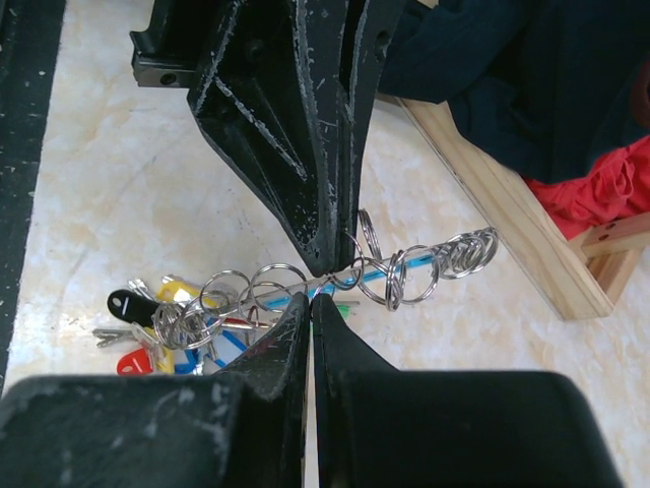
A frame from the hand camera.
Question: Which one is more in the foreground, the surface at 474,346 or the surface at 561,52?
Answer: The surface at 474,346 and the surface at 561,52 differ in depth, and the closer of them is the surface at 561,52.

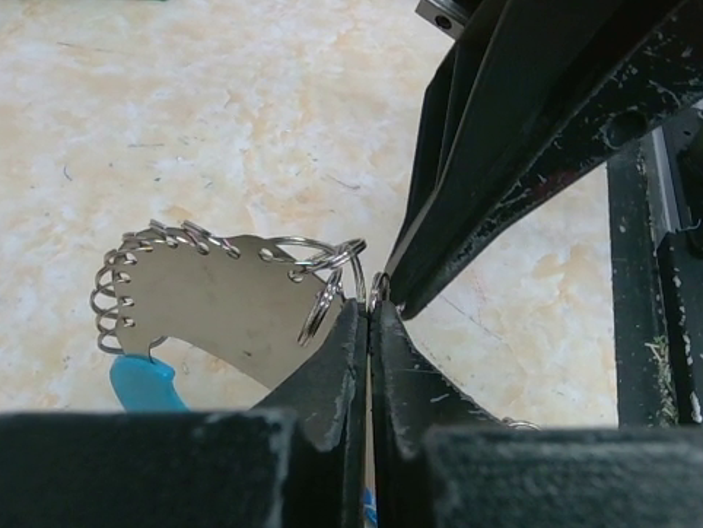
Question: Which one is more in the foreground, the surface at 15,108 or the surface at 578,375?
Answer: The surface at 15,108 and the surface at 578,375 differ in depth, and the closer of them is the surface at 578,375.

